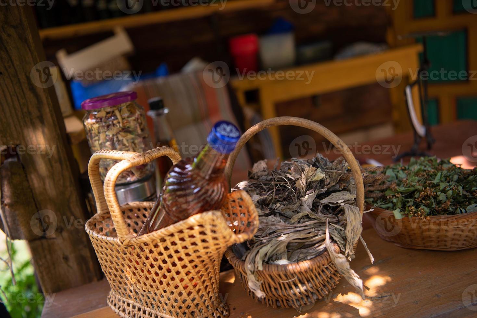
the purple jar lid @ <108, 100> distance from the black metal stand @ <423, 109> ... 652 mm
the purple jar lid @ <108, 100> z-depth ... 787 mm
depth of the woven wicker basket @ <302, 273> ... 662 mm
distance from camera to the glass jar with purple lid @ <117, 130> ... 805 mm
